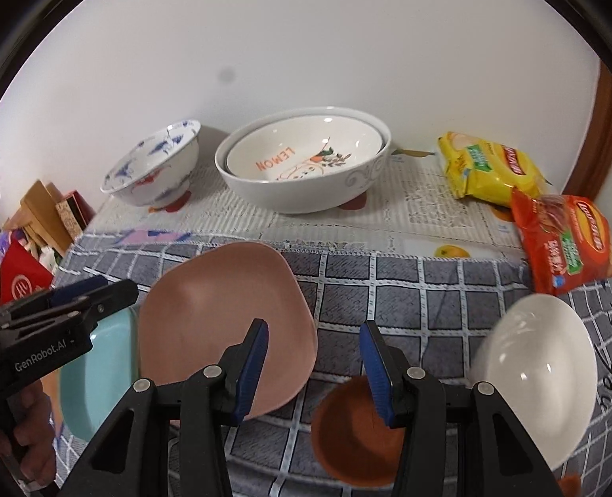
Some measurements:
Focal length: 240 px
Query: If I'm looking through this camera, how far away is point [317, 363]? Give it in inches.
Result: approximately 6.4 inches
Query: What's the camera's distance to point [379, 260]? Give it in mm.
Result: approximately 200 millimeters
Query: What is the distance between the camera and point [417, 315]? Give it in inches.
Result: approximately 6.7 inches
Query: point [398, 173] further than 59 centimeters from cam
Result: nope
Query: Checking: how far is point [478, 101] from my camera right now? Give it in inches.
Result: approximately 9.7 inches
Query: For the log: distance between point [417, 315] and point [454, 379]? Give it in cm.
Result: approximately 6.0 centimeters
